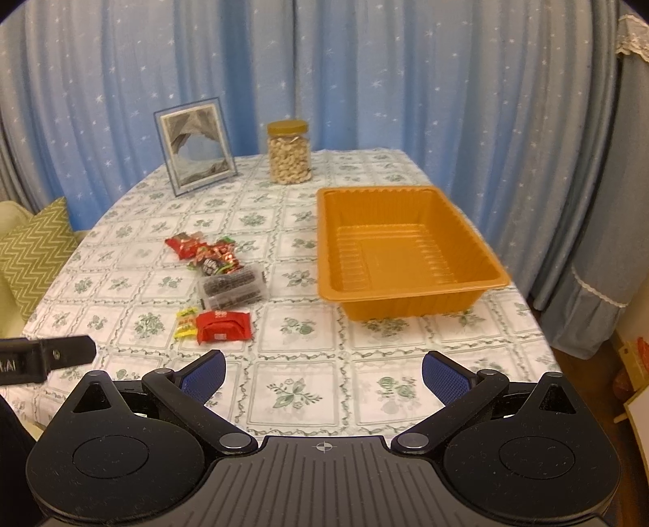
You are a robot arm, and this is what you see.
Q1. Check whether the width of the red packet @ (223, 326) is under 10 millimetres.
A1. No.

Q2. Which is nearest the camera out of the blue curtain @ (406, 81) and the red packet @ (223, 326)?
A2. The red packet.

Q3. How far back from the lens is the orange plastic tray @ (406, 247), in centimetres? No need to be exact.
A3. 46 centimetres.

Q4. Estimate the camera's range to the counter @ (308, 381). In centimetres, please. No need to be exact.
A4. 29 centimetres.

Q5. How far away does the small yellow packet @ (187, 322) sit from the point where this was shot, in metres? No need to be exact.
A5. 0.34 metres.

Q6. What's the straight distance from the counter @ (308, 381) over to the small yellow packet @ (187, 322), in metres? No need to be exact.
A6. 0.17 metres.

